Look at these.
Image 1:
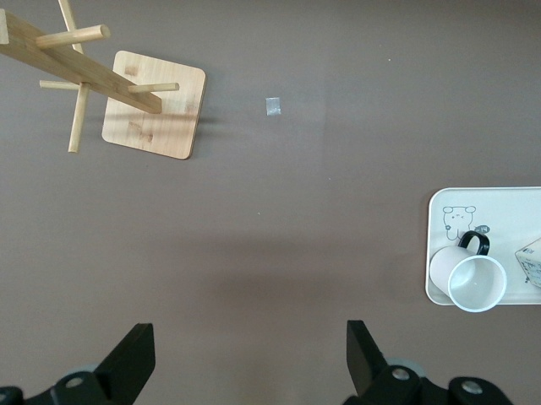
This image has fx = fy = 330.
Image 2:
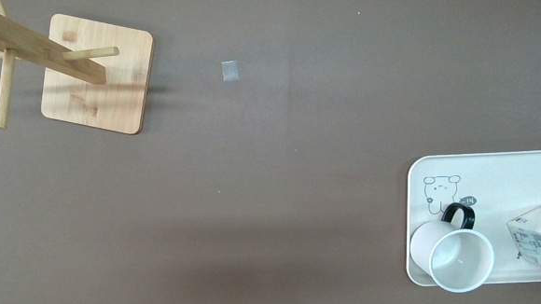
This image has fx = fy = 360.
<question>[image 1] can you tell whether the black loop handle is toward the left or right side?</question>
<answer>right</answer>
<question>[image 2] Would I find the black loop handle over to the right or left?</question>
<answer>right</answer>
